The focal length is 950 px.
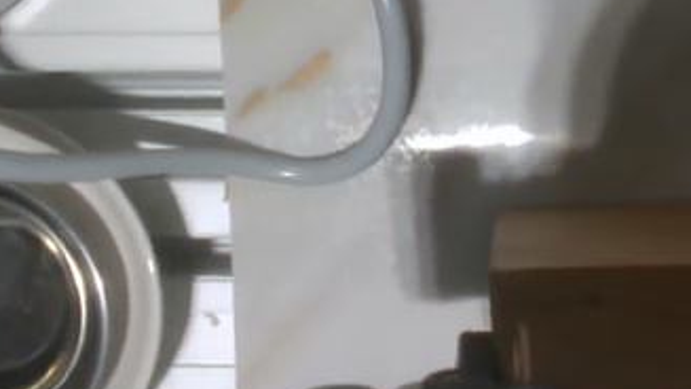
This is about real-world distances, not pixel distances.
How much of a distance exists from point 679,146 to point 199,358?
141 millimetres

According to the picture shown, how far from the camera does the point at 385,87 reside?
0.753ft

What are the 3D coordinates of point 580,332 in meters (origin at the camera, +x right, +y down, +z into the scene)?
(0.039, 0.023, 0.159)

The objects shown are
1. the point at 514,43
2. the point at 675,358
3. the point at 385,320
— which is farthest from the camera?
the point at 385,320

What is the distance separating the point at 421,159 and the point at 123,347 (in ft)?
0.29

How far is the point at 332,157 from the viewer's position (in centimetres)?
24.7

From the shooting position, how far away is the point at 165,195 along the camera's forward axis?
0.870ft

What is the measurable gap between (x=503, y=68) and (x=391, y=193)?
1.73 inches

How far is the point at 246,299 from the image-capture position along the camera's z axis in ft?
0.87

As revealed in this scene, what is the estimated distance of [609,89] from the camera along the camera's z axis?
0.23 m

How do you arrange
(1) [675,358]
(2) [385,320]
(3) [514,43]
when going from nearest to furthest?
1. (1) [675,358]
2. (3) [514,43]
3. (2) [385,320]

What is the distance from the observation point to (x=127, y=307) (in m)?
0.26

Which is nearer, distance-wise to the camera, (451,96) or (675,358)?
(675,358)

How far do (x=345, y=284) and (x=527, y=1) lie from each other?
8.9 cm

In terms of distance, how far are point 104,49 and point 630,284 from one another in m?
0.16

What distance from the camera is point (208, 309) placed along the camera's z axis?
26.9 cm

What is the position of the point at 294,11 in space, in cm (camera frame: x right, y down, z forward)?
(-1.3, -4.7, 24.7)

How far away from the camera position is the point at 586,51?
0.768ft

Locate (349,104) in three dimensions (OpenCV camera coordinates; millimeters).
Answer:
(1, -23, 249)

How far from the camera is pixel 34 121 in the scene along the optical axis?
25.1cm

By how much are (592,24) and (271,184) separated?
0.308ft

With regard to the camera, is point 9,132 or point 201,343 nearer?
point 9,132
